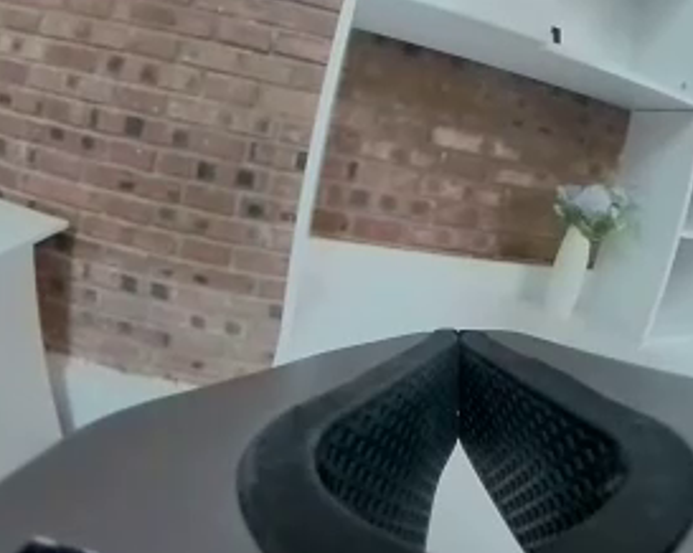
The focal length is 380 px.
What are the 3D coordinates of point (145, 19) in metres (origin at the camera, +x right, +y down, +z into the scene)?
(-0.449, -0.482, 0.663)

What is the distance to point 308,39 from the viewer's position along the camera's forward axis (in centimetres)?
68.7

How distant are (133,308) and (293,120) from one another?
57.8 cm

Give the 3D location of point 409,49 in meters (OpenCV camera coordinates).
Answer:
(0.115, -0.463, 0.688)

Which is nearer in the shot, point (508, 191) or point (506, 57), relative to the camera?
point (506, 57)

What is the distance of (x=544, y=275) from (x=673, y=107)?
484mm

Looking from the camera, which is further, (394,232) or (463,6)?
(394,232)

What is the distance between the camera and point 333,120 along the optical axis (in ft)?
2.47

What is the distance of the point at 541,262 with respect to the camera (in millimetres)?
916

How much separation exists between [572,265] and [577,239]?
58 millimetres

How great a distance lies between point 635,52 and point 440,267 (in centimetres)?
70.0

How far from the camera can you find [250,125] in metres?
0.76

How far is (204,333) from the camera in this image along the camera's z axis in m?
0.96

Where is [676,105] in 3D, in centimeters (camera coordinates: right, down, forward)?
(63.3, -29.3, 50.7)

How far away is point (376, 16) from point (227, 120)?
1.277 ft

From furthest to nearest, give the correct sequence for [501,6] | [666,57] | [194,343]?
1. [194,343]
2. [666,57]
3. [501,6]

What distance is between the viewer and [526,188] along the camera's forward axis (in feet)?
2.73

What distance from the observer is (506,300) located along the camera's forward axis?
823mm

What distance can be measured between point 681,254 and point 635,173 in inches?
13.20

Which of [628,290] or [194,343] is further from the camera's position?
[194,343]

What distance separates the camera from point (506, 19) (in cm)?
39.8

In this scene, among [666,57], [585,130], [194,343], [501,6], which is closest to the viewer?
[501,6]

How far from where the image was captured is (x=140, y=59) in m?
0.70
